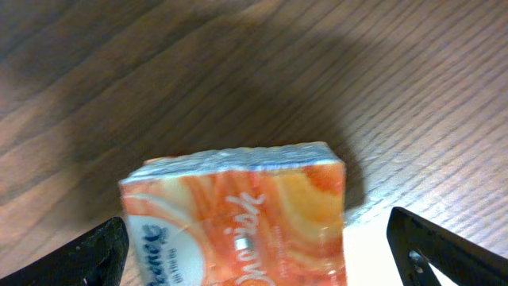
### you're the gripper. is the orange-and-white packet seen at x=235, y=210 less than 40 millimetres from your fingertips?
yes

